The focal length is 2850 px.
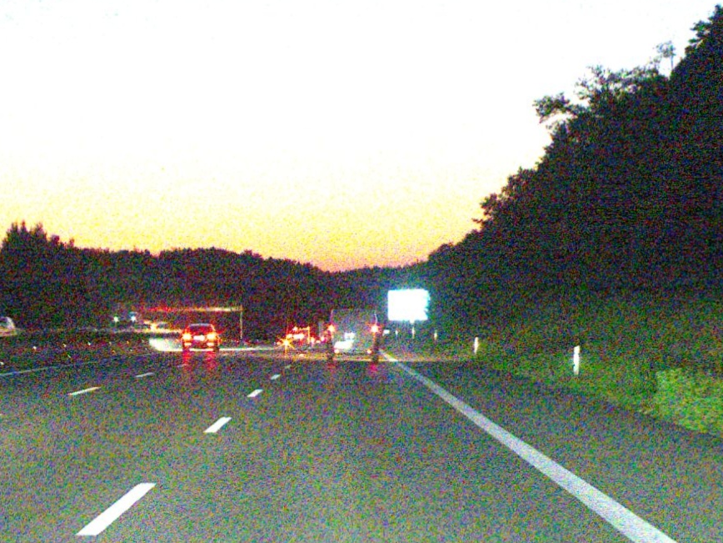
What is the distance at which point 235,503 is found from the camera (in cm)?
2325

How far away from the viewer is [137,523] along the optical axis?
68.2 ft

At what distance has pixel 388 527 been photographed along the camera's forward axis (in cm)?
2076

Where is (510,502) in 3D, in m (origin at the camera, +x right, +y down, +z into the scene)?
(1.24, 1.91, 23.71)

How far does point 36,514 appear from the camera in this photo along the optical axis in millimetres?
21535

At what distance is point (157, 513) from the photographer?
21925 millimetres

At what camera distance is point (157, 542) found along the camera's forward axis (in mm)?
18998

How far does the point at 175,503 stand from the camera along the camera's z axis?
2306 centimetres

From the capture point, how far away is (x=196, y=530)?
1989 cm

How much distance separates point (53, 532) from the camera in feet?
64.3
